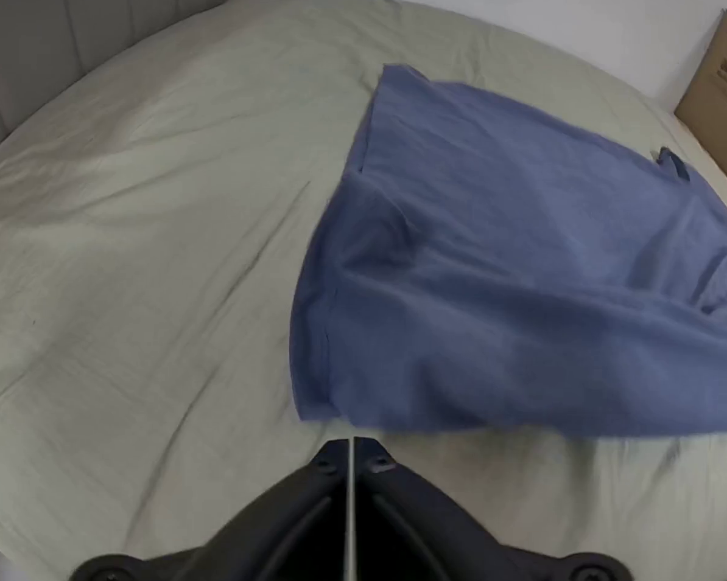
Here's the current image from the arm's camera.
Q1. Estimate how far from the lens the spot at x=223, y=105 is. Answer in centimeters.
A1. 28.0 cm

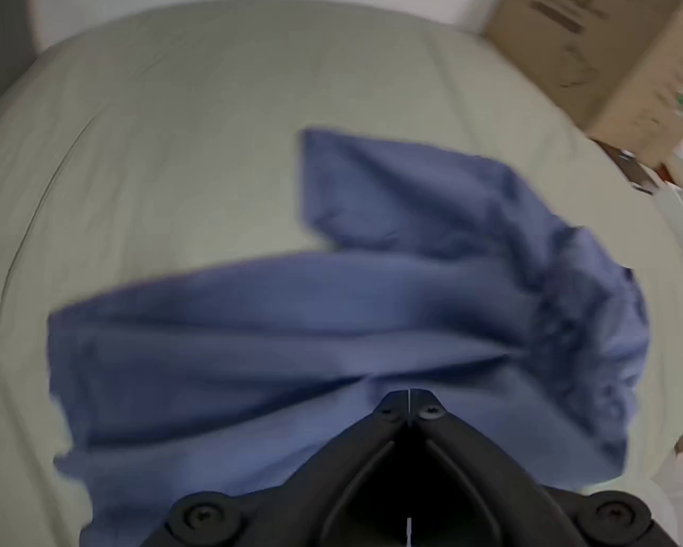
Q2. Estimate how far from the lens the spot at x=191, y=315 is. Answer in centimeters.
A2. 17.3 cm

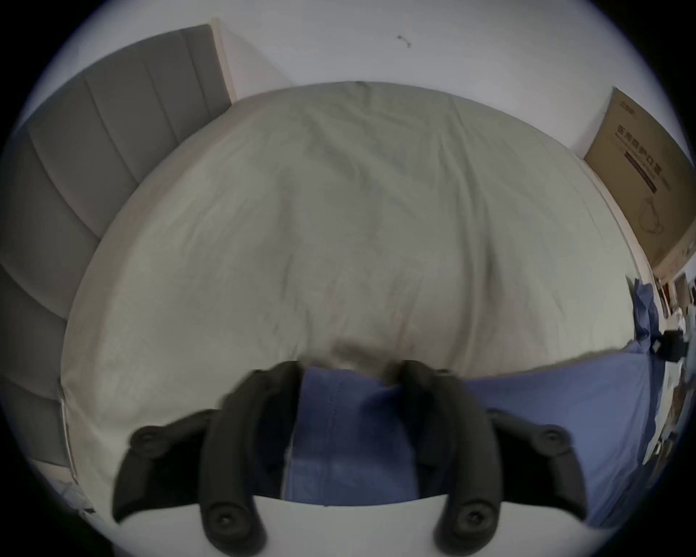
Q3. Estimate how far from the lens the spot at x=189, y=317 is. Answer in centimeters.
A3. 11.5 cm

